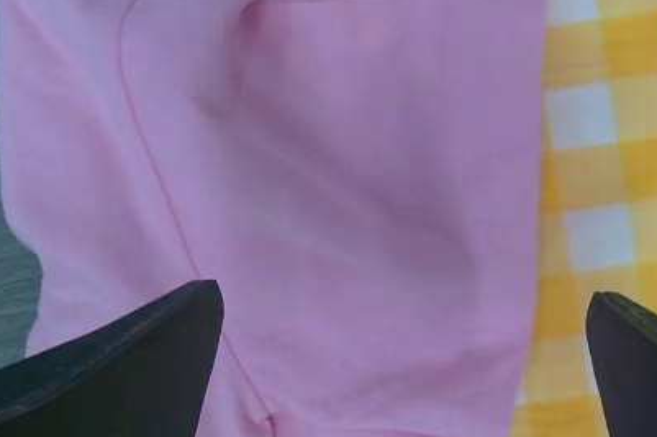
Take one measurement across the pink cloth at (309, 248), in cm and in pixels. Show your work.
True span ~ 20.5 cm
Endpoints: (22, 242), (535, 253)
Span in pixels = sqrt((535 - 22)**2 + (253 - 242)**2) = 513 px
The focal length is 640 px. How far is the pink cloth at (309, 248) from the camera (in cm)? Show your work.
Distance from the camera = focal length * true span / span in pixels = 640 * 20.5 / 513 = 25.6 cm
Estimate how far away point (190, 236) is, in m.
0.260
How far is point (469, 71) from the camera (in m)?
0.255
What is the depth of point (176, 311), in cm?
12.3
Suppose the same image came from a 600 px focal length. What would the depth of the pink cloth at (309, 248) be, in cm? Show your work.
Distance from the camera = focal length * true span / span in pixels = 600 * 20.5 / 513 = 24.0 cm
